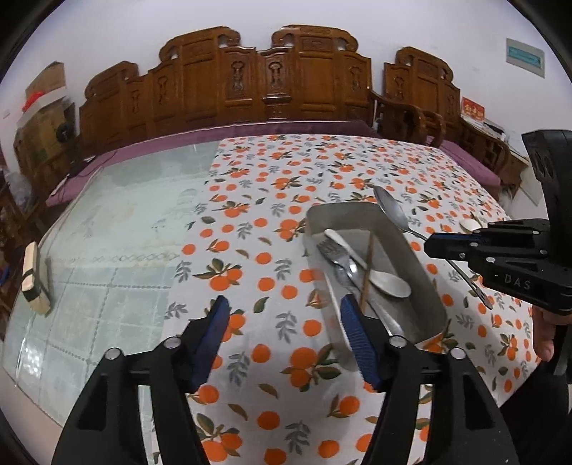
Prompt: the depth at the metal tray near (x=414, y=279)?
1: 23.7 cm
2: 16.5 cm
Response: 1

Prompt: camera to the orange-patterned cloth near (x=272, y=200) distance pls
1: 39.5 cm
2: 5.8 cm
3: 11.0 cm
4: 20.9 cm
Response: 1

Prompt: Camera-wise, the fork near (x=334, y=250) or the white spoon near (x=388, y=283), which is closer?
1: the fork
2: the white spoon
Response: 2

